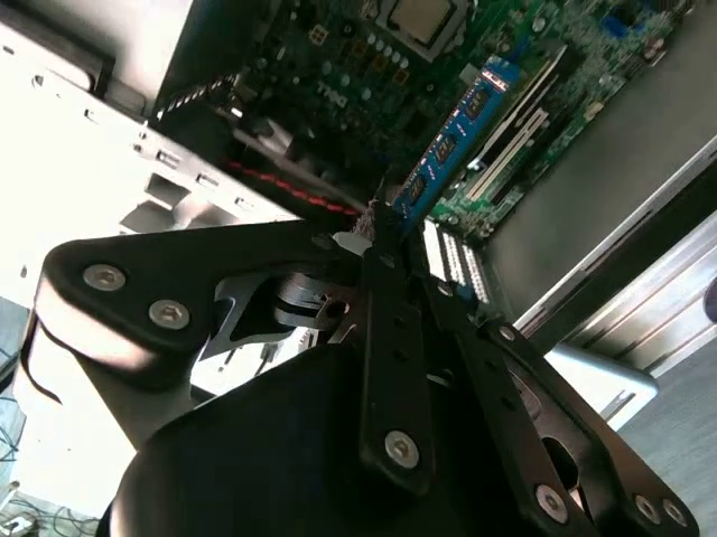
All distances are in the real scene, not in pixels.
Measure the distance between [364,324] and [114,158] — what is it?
39.9cm

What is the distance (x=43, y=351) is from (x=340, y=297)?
0.064 metres

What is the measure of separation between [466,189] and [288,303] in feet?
0.965

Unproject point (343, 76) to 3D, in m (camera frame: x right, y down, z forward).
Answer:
(-0.011, -0.145, 0.340)

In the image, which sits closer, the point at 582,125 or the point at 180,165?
the point at 180,165

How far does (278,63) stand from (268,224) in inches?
10.80

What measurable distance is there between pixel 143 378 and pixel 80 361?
0.035 ft

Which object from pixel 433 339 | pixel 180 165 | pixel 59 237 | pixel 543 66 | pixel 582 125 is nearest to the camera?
pixel 433 339

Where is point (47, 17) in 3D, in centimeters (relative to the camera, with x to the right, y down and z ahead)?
(-14.3, -11.5, 20.3)

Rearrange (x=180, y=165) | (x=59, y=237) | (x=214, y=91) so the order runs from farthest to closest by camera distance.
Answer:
(x=59, y=237)
(x=214, y=91)
(x=180, y=165)

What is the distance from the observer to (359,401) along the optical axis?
7.4 cm

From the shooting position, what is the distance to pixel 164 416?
0.235ft

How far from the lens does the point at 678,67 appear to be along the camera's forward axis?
289 millimetres

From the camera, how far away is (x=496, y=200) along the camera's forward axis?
37.5 cm

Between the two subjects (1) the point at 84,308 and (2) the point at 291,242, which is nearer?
(1) the point at 84,308

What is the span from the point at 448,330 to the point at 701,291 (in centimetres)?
45.1

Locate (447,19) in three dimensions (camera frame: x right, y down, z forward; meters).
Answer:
(0.064, -0.175, 0.314)

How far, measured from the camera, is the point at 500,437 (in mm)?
77

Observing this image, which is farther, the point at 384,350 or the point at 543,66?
the point at 543,66

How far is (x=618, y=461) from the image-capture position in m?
0.090

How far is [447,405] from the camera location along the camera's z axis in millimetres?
90

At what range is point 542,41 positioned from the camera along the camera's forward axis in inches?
11.62

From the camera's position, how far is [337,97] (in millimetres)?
351
